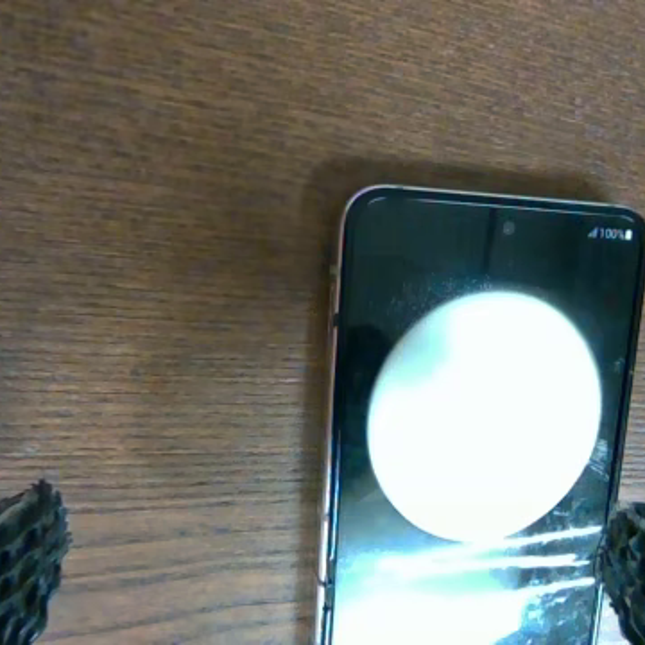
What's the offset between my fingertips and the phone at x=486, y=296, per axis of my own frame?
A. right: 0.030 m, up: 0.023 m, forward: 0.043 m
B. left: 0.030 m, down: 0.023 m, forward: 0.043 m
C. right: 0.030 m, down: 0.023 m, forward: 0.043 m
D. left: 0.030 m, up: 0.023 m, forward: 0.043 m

A

